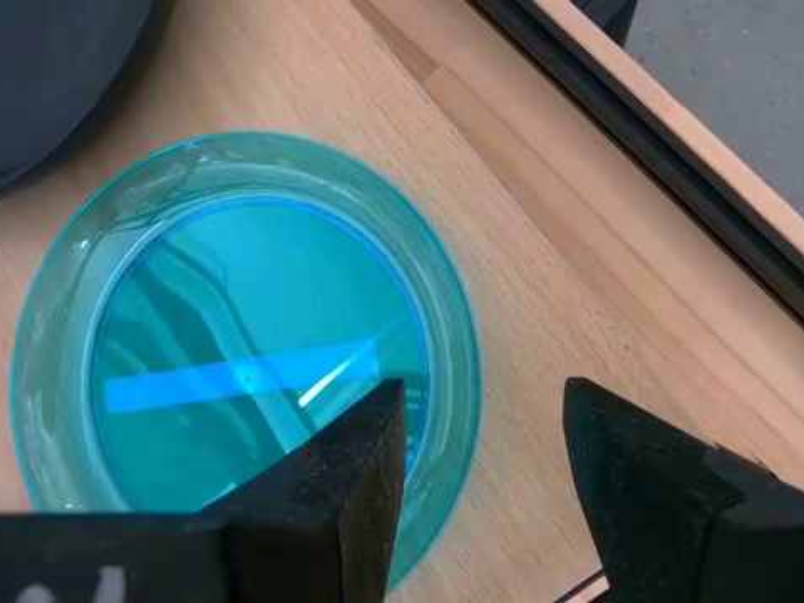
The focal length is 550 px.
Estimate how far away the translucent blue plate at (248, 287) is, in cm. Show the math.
True size ~ 15.3 cm
Opposite edges: (29, 293), (480, 389)
Apparent size = sqrt((480 - 29)**2 + (389 - 293)**2) = 461 px
Distance from the camera = focal length * true size / apparent size = 550 * 15.3 / 461 = 18.3 cm
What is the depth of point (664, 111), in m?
0.301
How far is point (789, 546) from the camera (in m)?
0.050
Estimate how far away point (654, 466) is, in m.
0.073
